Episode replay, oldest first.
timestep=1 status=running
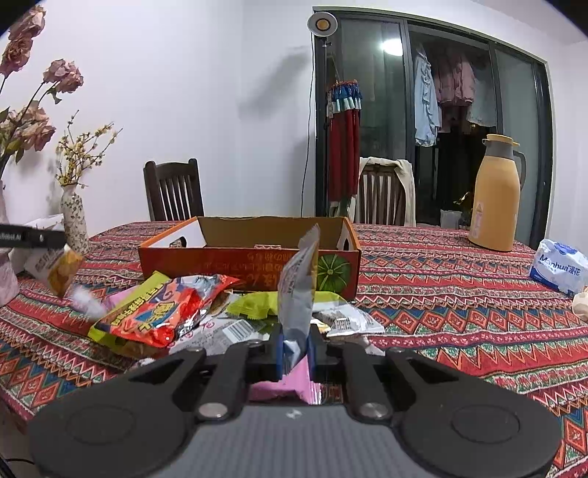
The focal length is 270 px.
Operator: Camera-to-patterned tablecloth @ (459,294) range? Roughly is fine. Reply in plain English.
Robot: Roughly 0.37 m from the viewpoint.
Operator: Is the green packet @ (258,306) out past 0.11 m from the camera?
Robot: yes
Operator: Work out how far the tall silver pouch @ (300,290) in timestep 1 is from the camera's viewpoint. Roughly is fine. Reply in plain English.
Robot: It's 0.11 m away.
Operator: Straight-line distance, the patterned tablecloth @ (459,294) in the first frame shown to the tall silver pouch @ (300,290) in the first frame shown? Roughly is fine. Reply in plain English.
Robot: approx 0.37 m
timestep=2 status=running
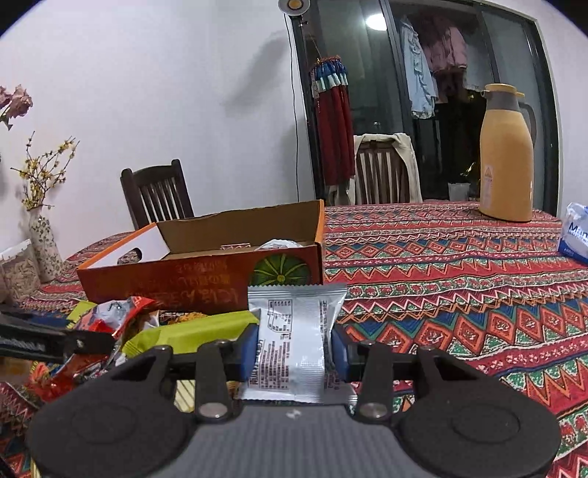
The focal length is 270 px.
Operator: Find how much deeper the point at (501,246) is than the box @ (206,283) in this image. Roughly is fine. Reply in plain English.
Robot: My estimate is 0.08 m.
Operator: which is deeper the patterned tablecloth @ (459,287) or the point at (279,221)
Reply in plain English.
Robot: the point at (279,221)
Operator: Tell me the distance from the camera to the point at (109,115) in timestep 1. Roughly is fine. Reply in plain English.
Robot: 0.68 m.
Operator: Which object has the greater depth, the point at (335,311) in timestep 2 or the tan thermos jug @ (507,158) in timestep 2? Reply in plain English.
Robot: The tan thermos jug @ (507,158) in timestep 2 is further.
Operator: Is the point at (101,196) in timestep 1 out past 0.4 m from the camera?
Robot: yes
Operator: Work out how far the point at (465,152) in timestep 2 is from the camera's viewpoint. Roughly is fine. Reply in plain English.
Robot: Somewhere near 2.89 m.
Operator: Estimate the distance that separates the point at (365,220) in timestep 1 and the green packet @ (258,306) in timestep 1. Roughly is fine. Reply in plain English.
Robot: It's about 1.59 m.
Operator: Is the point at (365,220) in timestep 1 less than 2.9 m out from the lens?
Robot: yes
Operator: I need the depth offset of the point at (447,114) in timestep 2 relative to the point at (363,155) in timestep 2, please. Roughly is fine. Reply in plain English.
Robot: About 1.19 m further away.
